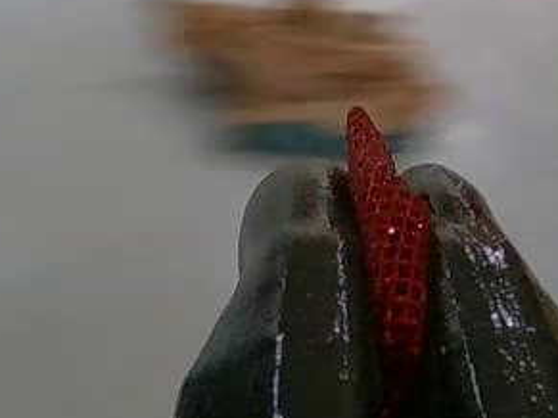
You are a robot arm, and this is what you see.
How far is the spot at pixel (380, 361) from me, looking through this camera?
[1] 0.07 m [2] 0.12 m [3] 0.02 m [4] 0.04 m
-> [1]
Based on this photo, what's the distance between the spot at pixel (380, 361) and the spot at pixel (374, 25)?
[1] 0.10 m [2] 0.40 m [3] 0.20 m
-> [2]
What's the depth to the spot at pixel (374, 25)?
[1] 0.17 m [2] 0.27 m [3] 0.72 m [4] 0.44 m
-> [4]
